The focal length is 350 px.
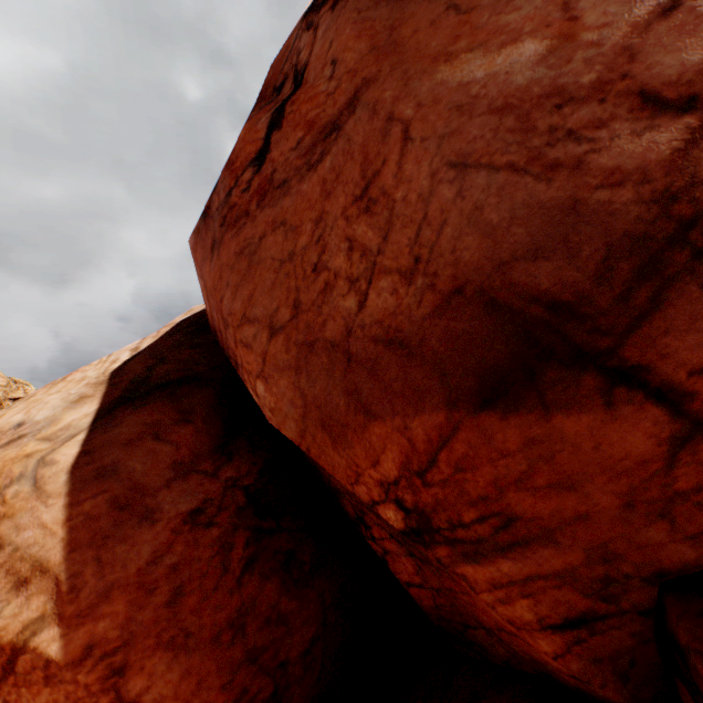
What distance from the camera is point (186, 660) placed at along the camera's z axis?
556 cm

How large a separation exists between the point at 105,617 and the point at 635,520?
7471mm

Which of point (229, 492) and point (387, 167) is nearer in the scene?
point (387, 167)

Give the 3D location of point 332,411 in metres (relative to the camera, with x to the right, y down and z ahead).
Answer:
(-0.28, 0.87, 5.13)

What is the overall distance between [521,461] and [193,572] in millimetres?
5558

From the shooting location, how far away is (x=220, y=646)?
5.76 metres

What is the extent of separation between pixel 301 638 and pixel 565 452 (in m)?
6.25

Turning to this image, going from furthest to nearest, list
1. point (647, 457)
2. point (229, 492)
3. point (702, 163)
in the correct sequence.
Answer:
1. point (229, 492)
2. point (647, 457)
3. point (702, 163)

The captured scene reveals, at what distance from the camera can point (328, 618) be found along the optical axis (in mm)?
7271

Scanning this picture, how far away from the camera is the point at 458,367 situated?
3.92 m

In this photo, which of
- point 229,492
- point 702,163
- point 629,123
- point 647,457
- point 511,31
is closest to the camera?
point 702,163

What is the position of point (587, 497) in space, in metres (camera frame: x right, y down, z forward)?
(2.44, 1.51, 3.66)

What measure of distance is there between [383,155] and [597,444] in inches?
164

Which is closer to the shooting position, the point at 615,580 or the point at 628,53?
the point at 628,53

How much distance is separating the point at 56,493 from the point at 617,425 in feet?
26.7

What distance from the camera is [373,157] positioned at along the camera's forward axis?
15.6 ft

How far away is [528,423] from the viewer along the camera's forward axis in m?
3.53

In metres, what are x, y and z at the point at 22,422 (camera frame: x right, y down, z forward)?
(-6.43, 1.39, 6.89)

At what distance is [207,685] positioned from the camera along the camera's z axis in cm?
551

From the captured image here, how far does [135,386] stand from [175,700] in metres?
5.35

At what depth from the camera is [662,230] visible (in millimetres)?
2756

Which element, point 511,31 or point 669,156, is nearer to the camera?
point 669,156

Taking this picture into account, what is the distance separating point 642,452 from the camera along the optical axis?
3.33 m
